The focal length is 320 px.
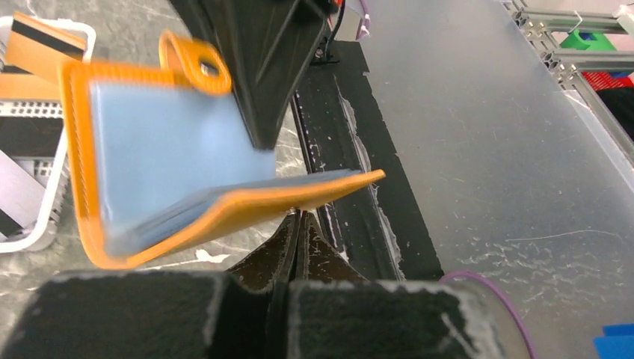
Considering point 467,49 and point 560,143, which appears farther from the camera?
point 467,49

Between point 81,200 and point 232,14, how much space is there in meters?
0.099

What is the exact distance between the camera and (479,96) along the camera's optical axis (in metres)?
0.526

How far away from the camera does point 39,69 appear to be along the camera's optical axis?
36.1cm

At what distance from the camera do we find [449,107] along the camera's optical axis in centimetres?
49.7

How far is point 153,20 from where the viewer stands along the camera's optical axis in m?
0.457

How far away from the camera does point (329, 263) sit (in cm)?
8.7

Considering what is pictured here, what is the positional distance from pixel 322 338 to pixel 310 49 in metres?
0.172

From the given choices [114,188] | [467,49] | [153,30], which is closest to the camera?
[114,188]

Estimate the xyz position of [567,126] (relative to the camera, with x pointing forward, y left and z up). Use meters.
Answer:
(0.540, -0.426, 0.094)

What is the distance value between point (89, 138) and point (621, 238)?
0.616 metres

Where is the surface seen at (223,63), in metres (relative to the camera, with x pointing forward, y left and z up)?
(0.153, 0.044, 0.056)

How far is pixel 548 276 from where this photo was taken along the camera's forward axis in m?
0.395

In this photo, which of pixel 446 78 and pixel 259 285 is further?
pixel 446 78

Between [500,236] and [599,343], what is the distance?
0.492 ft

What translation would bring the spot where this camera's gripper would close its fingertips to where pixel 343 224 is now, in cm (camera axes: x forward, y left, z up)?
(22.4, -3.8, -3.2)

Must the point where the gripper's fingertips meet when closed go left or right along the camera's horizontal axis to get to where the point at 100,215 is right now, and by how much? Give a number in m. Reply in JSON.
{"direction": "left", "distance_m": 0.076}

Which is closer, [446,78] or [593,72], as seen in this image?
[446,78]

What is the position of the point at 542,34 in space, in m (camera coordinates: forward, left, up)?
(0.652, -0.463, 0.301)

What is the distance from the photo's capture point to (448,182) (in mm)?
429

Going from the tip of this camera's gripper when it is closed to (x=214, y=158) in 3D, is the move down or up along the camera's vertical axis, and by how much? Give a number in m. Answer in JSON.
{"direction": "up", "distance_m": 0.028}

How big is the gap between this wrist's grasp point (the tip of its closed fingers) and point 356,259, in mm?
224

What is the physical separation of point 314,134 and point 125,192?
1.020 feet

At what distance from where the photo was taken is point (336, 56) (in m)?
0.491

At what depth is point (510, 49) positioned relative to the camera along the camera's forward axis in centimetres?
61.2

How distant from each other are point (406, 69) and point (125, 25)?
1.369ft

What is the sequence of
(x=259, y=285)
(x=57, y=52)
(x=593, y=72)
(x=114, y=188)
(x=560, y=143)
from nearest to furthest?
(x=259, y=285) < (x=114, y=188) < (x=57, y=52) < (x=560, y=143) < (x=593, y=72)
